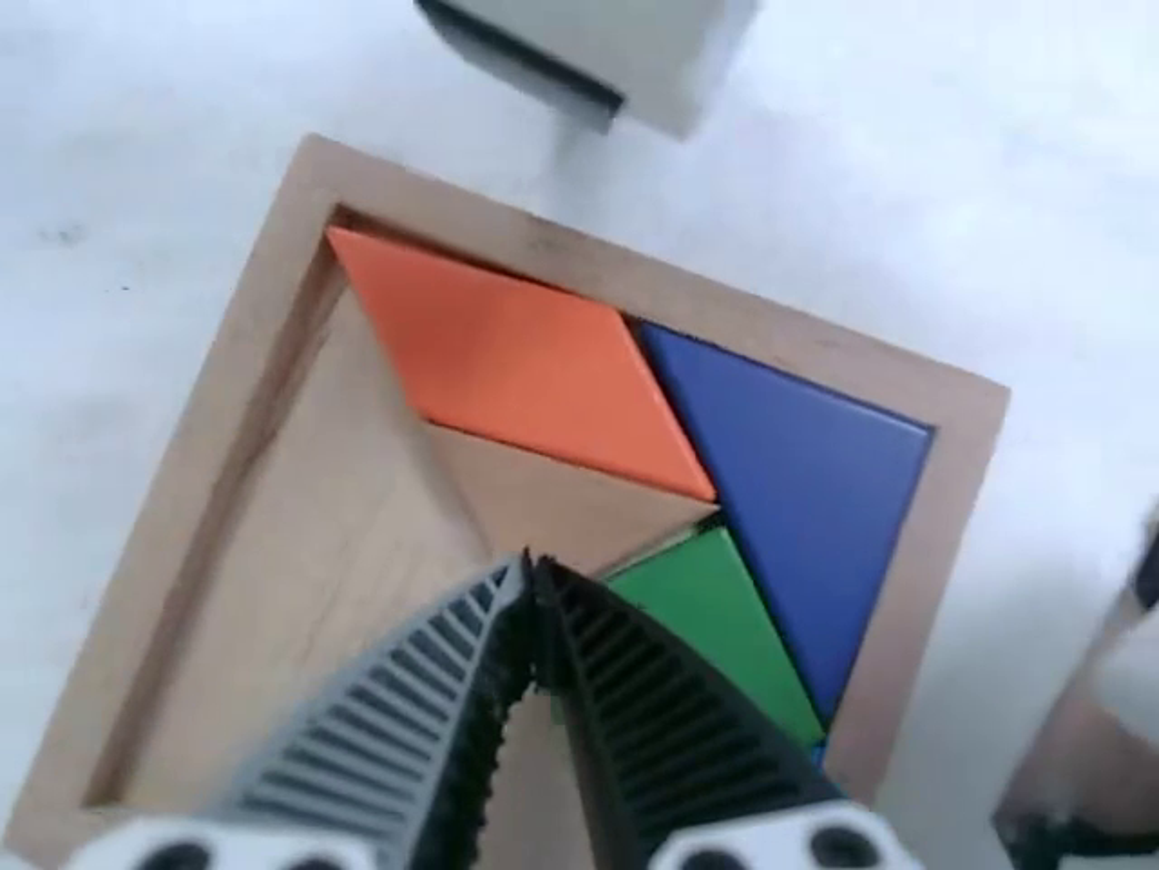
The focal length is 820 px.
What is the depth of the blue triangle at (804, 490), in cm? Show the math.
Actual size: about 3.5 cm
Opposite edges: (730, 526), (933, 430)
Size in the image = sqrt((933 - 730)^2 + (526 - 430)^2) = 225 px
Depth = focal length * actual size / size in the image = 820 * 3.5 / 225 = 12.8 cm
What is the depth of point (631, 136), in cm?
13.7
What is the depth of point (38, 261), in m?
0.14
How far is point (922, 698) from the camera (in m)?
0.13
